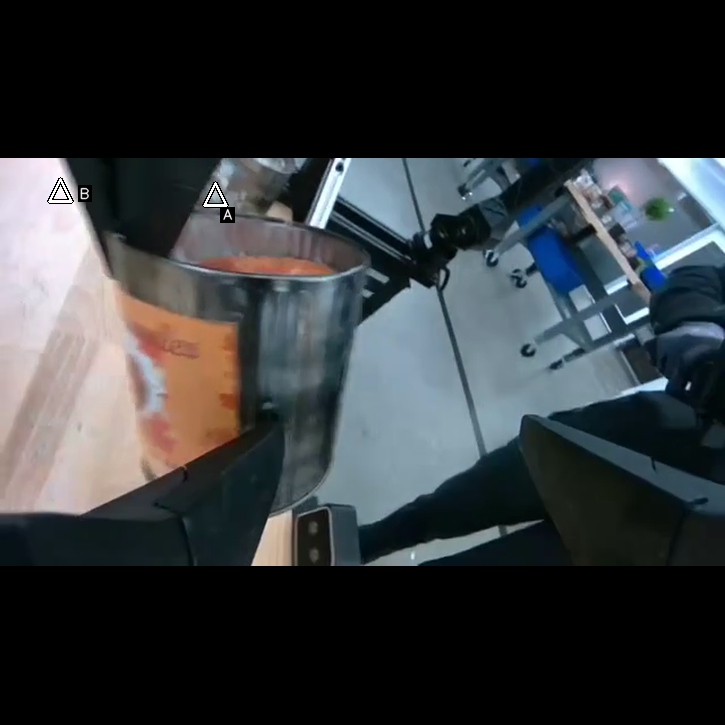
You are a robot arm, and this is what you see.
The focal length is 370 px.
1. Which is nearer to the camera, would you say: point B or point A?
point B
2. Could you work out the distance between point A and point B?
12.8 cm
